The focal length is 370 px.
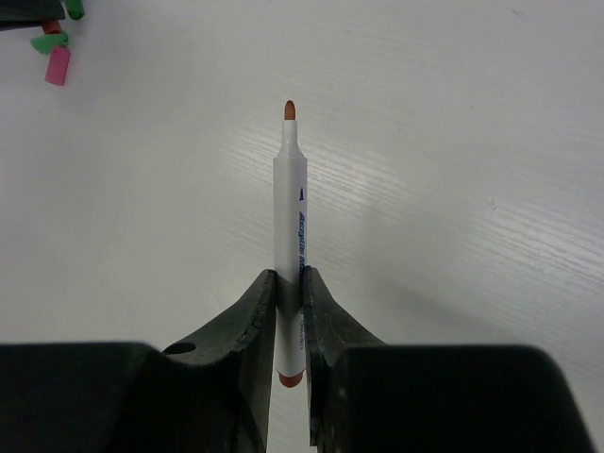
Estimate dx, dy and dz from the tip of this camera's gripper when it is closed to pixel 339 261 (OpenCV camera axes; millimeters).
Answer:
(27, 1, 81)

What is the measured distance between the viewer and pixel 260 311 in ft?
0.324

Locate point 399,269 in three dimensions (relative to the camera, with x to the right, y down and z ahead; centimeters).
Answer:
(5.6, 2.3, 21.8)

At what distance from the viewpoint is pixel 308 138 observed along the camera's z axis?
23.9 cm

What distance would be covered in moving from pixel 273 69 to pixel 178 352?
0.724 feet

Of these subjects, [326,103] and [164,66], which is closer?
[326,103]

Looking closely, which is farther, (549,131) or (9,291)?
(9,291)

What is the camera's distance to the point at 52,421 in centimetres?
3.1

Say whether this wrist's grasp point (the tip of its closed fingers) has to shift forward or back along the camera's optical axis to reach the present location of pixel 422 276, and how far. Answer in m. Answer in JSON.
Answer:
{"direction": "forward", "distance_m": 0.064}

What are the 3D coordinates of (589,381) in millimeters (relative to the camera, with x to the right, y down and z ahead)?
(143, 76, 185)

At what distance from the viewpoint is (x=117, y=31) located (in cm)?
29.5

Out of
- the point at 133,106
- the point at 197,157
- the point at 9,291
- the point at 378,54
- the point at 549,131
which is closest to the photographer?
the point at 549,131

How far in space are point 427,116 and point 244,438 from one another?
0.643 ft

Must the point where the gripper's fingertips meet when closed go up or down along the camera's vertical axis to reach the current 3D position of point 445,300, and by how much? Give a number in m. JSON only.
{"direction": "down", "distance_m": 0.021}

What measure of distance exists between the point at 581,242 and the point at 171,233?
9.96 inches

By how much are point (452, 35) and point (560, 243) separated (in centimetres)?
12.9

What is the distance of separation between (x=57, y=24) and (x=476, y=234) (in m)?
0.351

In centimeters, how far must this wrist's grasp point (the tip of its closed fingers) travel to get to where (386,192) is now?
9.9

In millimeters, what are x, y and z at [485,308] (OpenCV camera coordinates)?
(99, 43, 202)

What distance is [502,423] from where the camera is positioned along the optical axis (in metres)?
0.030

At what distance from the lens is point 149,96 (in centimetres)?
28.2

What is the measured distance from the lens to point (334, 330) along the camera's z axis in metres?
0.085

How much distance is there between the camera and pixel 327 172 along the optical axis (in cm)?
23.4

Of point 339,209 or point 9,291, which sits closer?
point 339,209

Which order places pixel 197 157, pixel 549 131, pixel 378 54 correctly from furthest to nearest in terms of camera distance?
pixel 197 157
pixel 378 54
pixel 549 131

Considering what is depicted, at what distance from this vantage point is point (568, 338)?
18.8 centimetres

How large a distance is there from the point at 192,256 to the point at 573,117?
0.798 feet
